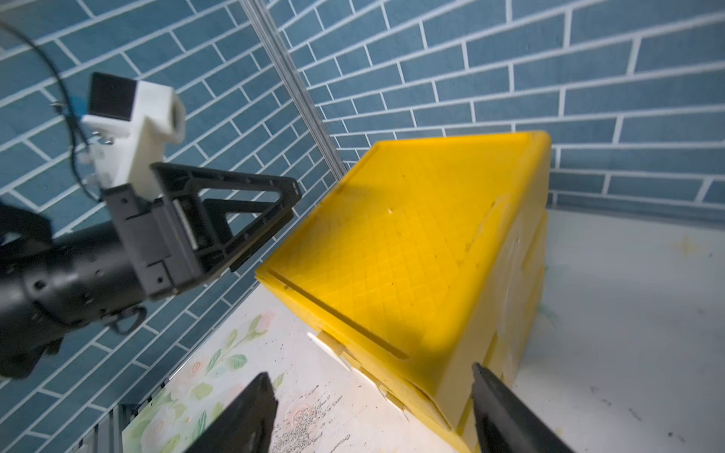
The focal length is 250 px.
[INFO] the yellow plastic drawer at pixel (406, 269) left-right relation to gripper: right
[INFO] the yellow plastic drawer depth along approach from the gripper tips: 0.08 m
